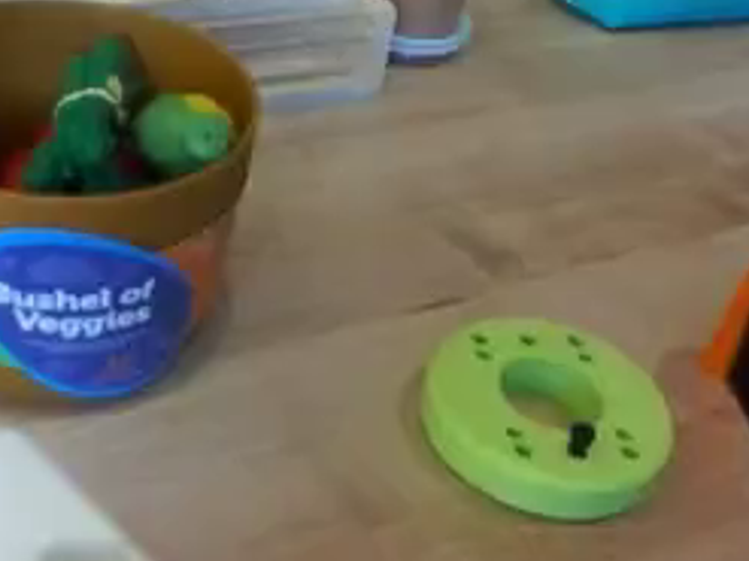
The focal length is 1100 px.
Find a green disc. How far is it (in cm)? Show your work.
Location: (568, 468)
Edge pixels: (427, 374), (665, 463)
Span in pixels = √((665 - 427)² + (463 - 374)²) = 254 px
Actual span ≈ 8.6 cm
Depth = focal length × actual span / span in pixels = 1100 × 8.6 / 254 = 37.2 cm
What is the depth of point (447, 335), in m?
0.450
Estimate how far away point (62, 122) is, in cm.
37.5
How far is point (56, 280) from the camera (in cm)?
34.3
